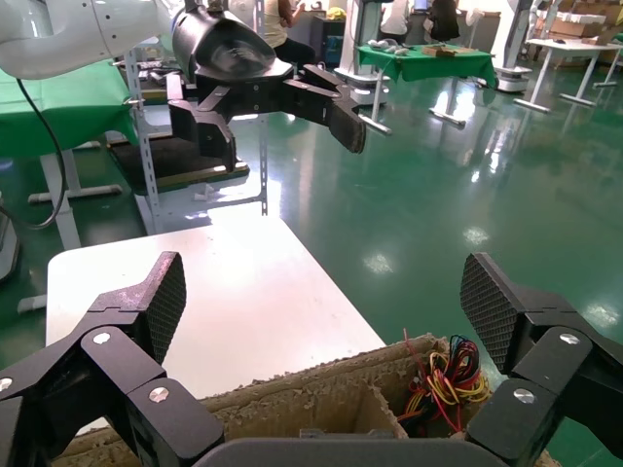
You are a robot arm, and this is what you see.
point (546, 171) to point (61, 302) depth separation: 8.0 ft
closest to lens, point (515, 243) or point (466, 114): Point (515, 243)
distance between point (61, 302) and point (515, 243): 7.5 ft
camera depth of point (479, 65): 12.7 ft
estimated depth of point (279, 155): 10.9 ft
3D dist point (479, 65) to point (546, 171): 4.0 ft
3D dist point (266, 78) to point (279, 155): 10.0 ft
